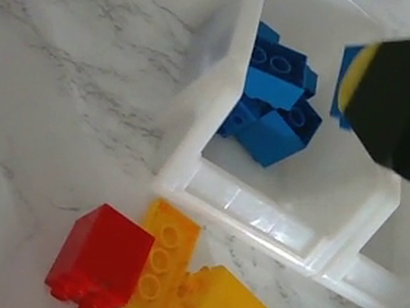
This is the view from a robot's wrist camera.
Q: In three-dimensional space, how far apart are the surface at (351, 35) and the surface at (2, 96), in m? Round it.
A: Approx. 0.24 meters
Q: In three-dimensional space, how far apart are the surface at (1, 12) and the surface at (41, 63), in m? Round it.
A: Approx. 0.03 meters
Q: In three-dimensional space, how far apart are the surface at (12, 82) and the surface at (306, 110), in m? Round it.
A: Approx. 0.18 meters
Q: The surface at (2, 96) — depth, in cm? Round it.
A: Approx. 29 centimeters
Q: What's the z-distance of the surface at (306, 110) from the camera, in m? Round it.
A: Approx. 0.37 meters
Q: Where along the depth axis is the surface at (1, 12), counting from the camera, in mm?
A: Approx. 303 millimeters
